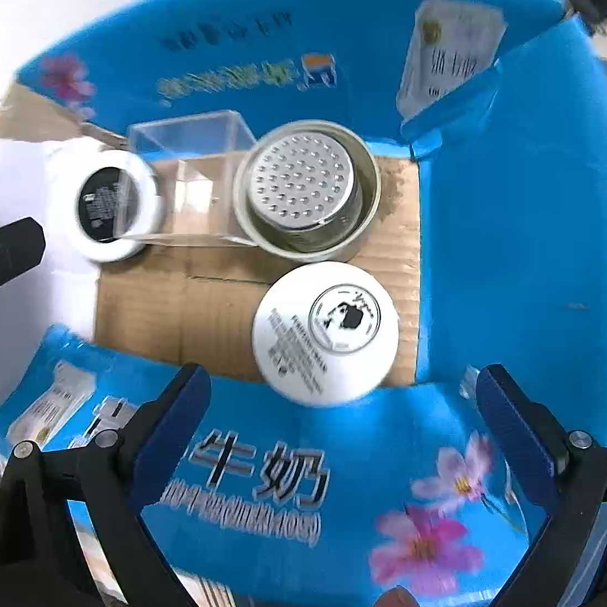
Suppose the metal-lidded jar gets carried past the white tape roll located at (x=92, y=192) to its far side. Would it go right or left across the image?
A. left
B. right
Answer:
A.
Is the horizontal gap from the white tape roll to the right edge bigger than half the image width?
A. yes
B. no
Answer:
A.
